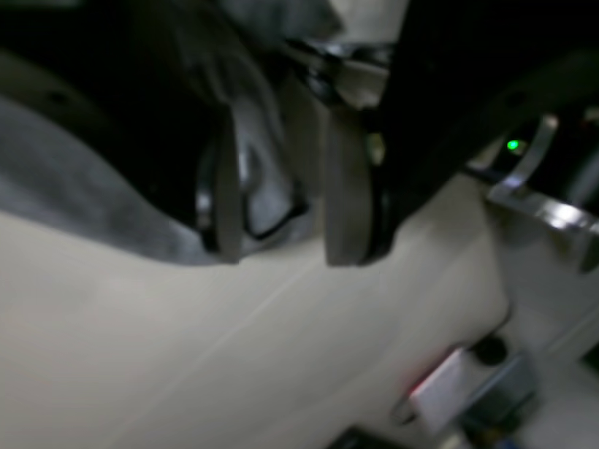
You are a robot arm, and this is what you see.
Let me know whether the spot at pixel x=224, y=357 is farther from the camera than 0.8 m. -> No.
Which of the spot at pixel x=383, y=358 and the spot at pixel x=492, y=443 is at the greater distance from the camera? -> The spot at pixel x=492, y=443.
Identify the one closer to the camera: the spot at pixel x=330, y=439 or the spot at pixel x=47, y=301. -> The spot at pixel x=47, y=301.
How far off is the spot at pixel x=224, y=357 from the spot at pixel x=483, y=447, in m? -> Roughly 0.964 m.
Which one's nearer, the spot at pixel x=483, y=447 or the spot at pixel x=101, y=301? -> The spot at pixel x=101, y=301.
